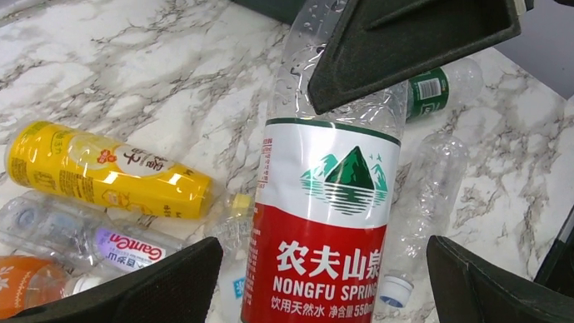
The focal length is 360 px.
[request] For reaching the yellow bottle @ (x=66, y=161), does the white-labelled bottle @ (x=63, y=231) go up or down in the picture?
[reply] Up.
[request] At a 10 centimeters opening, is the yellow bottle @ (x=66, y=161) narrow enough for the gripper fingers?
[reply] Yep.
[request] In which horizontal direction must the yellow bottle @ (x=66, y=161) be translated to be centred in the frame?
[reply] Right.
